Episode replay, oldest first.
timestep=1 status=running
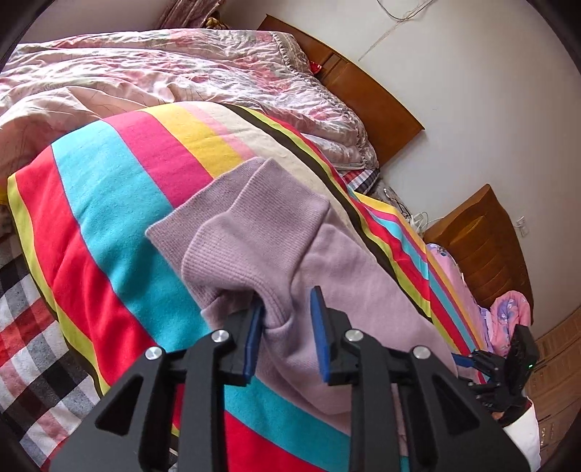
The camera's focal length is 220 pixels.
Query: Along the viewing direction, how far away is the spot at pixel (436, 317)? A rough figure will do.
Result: The camera sees the spot at pixel (436, 317) at a depth of 34 centimetres.
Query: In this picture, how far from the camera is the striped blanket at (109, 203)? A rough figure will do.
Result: The striped blanket at (109, 203) lies at roughly 11 centimetres from the camera.
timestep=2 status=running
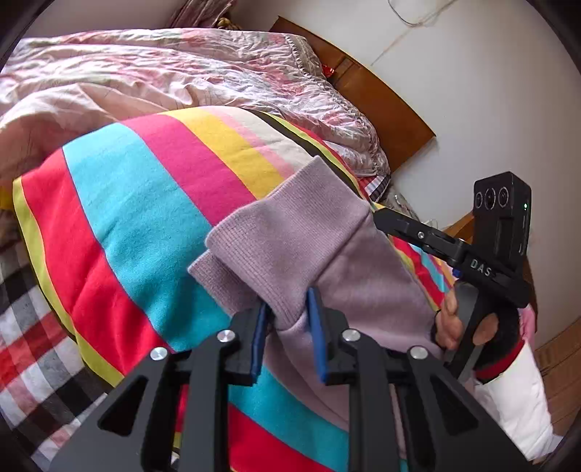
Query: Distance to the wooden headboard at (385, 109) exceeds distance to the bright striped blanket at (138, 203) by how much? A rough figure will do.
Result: Relative to the camera, the wooden headboard at (385, 109) is deeper than the bright striped blanket at (138, 203) by 111 centimetres.
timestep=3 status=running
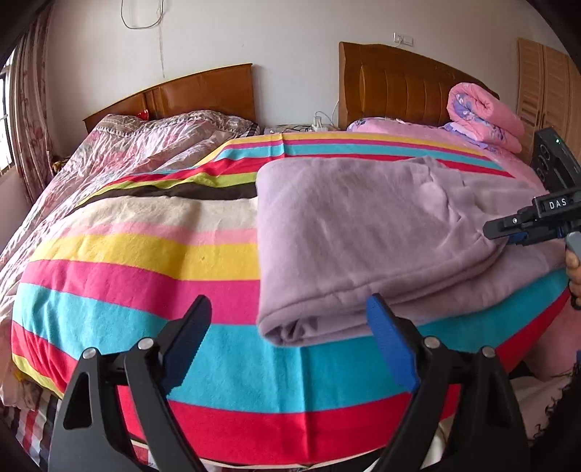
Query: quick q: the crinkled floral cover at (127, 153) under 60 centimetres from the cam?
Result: No
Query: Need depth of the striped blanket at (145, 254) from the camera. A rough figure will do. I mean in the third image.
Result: The z-distance from the camera to the striped blanket at (145, 254) is 19 centimetres.
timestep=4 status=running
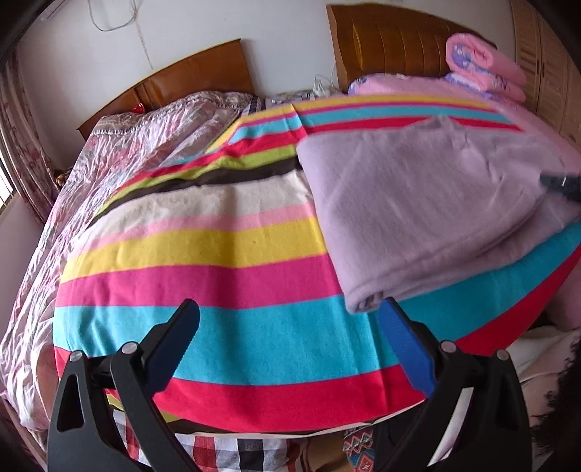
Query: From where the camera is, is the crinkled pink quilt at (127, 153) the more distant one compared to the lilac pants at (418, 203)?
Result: Yes
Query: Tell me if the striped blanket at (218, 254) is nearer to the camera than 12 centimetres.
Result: No
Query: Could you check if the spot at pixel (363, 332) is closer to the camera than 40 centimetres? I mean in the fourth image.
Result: Yes
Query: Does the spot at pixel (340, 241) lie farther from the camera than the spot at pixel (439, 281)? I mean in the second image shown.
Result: No
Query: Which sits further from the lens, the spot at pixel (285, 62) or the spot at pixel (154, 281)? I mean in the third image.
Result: Between the spot at pixel (154, 281) and the spot at pixel (285, 62), the greater distance from the camera belongs to the spot at pixel (285, 62).
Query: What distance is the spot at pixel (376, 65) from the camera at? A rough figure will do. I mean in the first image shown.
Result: The distance from the camera to the spot at pixel (376, 65) is 112 centimetres.
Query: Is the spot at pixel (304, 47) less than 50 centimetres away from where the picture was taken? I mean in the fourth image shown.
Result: No
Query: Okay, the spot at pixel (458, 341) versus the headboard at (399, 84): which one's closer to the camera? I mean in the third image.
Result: The spot at pixel (458, 341) and the headboard at (399, 84) differ in depth, and the closer of them is the spot at pixel (458, 341).
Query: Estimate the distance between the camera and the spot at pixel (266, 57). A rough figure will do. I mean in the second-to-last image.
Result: The depth of the spot at pixel (266, 57) is 116 centimetres.
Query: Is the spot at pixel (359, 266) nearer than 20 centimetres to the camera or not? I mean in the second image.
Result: Yes
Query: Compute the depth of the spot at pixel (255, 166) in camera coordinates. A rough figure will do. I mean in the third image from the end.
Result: Looking through the camera, the spot at pixel (255, 166) is about 18 centimetres away.
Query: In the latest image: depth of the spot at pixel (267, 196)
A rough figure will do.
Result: The z-distance from the camera to the spot at pixel (267, 196) is 26 centimetres.
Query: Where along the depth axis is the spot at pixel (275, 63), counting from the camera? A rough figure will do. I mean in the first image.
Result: The camera sees the spot at pixel (275, 63) at a depth of 104 centimetres.
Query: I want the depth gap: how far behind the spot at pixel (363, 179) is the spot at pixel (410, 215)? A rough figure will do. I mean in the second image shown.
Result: Relative to the spot at pixel (363, 179), the spot at pixel (410, 215) is further back by 30 centimetres.
